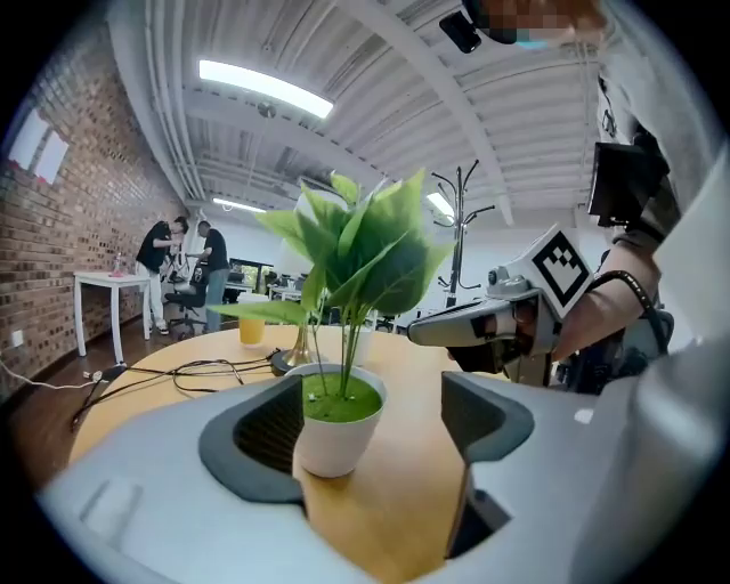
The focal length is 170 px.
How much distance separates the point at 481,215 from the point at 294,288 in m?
4.51

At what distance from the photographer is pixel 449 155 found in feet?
6.44

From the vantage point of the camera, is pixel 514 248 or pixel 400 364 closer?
pixel 400 364

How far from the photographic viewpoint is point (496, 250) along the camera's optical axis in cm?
315.6

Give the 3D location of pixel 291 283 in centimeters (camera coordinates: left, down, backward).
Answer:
(172.6, -14.4, -362.7)

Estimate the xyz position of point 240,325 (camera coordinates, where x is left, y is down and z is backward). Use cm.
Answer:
(34.2, 9.4, -39.0)

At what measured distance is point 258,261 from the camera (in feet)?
14.89

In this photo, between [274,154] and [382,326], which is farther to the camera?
[382,326]

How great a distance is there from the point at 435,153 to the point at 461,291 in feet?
9.34

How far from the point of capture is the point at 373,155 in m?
2.25

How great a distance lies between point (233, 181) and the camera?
2413 mm

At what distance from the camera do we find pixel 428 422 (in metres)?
0.23

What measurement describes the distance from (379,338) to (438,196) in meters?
2.26

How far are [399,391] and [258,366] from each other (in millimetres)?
307

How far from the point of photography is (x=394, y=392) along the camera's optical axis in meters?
0.32

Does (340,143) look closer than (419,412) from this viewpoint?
No

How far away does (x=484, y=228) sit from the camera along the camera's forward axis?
3.34 metres

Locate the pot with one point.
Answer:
(333, 428)
